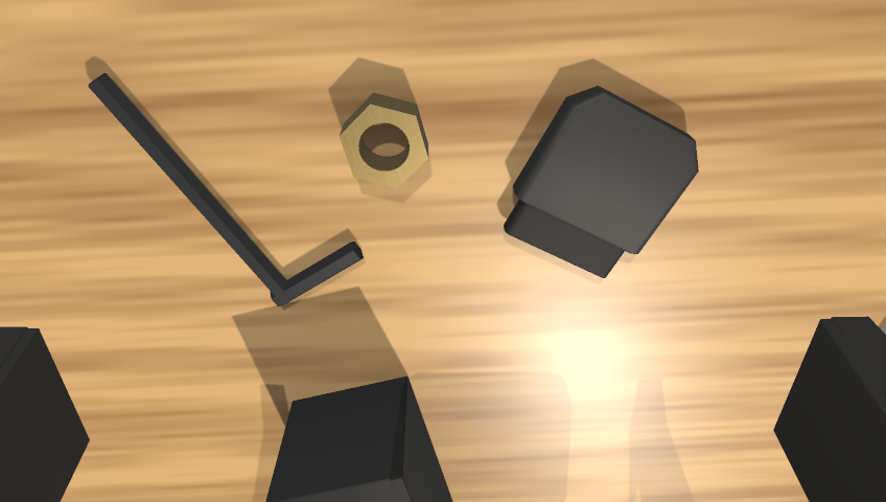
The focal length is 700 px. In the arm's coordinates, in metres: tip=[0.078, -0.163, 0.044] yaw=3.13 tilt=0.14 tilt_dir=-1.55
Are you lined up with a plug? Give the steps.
Plug: at (600, 181)
Going straight down, the gripper lands at: (433, 150)
Gap right in the picture ≈ 0.042 m
Gap up in the picture ≈ -0.006 m
Picture right, in the arm's axes = (cos(yaw), sin(yaw)) = (cos(3.13), sin(3.13)) = (-1.000, 0.012)
Picture up, in the arm's axes = (-sin(yaw), cos(yaw)) = (-0.012, -1.000)
Move = gap right × picture right + gap up × picture up = 0.042 × (-1.000, 0.012) + (-0.006) × (-0.012, -1.000) = (-0.042, 0.007) m
Goal = tip + move = (0.078, -0.163) + (-0.042, 0.007) = (0.036, -0.156) m
Distance to move = √((-0.042)² + 0.007²) = 0.043 m
Lined up (within 0.02 m)? 0.043 ≥ 0.02, so no
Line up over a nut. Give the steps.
Nut: at (375, 162)
Going straight down, the gripper lands at: (433, 150)
Gap right in the picture ≈ -0.015 m
Gap up in the picture ≈ -0.001 m
Picture right, in the arm's axes = (cos(yaw), sin(yaw)) = (cos(3.13), sin(3.13)) = (-1.000, 0.012)
Picture up, in the arm's axes = (-sin(yaw), cos(yaw)) = (-0.012, -1.000)
Move = gap right × picture right + gap up × picture up = -0.015 × (-1.000, 0.012) + (-0.001) × (-0.012, -1.000) = (0.015, 0.001) m
Goal = tip + move = (0.078, -0.163) + (0.015, 0.001) = (0.093, -0.162) m
Distance to move = √(0.015² + 0.001²) = 0.015 m
Lined up already (within 0.02 m)? 0.015 < 0.02, so yes
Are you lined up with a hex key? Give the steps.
Hex key: at (212, 206)
Going straight down, the gripper lands at: (433, 150)
Gap right in the picture ≈ -0.058 m
Gap up in the picture ≈ -0.014 m
Picture right, in the arm's axes = (cos(yaw), sin(yaw)) = (cos(3.13), sin(3.13)) = (-1.000, 0.012)
Picture up, in the arm's axes = (-sin(yaw), cos(yaw)) = (-0.012, -1.000)
Move = gap right × picture right + gap up × picture up = -0.058 × (-1.000, 0.012) + (-0.014) × (-0.012, -1.000) = (0.058, 0.013) m
Goal = tip + move = (0.078, -0.163) + (0.058, 0.013) = (0.136, -0.150) m
Distance to move = √(0.058² + 0.013²) = 0.059 m
Lined up (within 0.02 m)? 0.059 ≥ 0.02, so no
